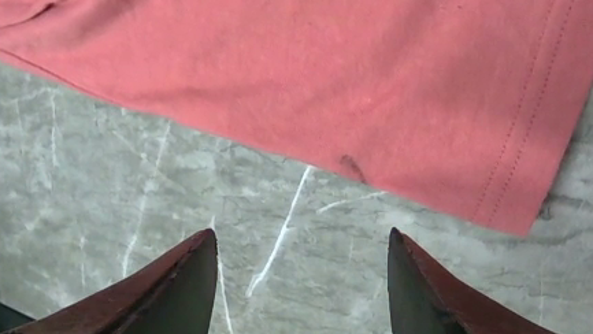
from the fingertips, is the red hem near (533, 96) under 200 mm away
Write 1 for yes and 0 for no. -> 1
